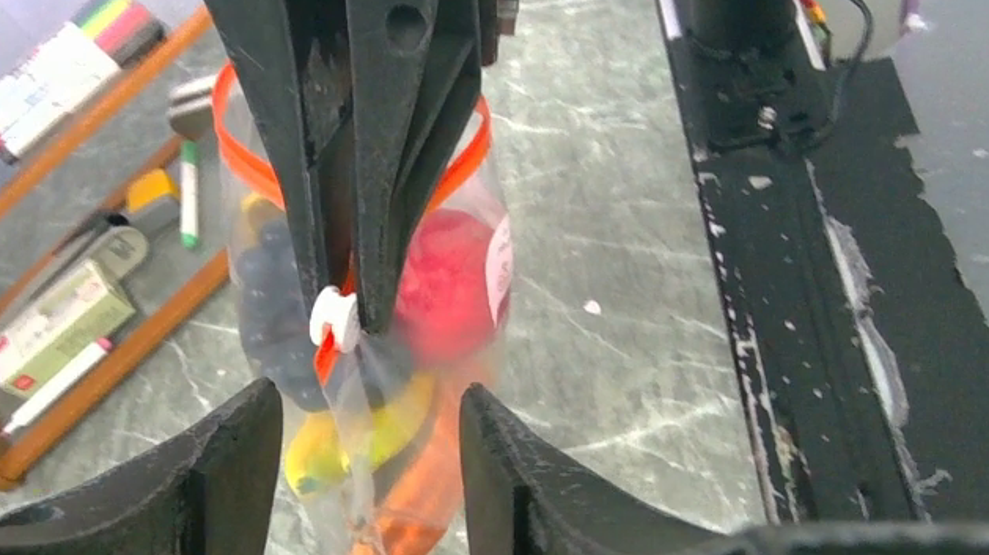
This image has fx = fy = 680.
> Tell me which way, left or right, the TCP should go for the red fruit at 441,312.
Confirmed: right.
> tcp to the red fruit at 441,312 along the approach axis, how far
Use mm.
About 48 mm along the axis.
